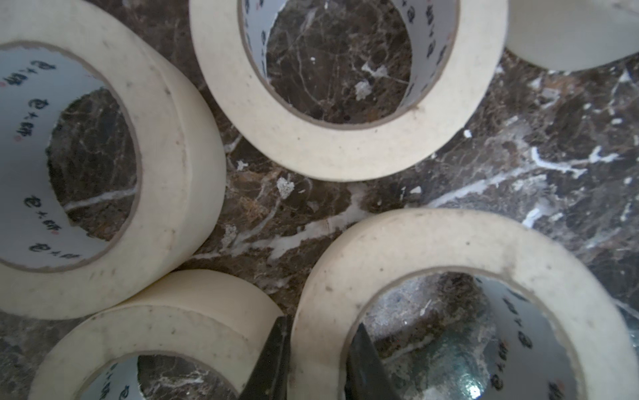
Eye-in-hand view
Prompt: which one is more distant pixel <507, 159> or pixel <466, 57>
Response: pixel <507, 159>

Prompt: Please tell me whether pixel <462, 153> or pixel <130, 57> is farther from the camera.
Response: pixel <462, 153>

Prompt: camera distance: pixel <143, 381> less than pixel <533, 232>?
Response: no

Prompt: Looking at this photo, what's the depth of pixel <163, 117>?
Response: 0.083 meters

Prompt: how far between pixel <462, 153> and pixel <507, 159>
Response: 0.025 meters

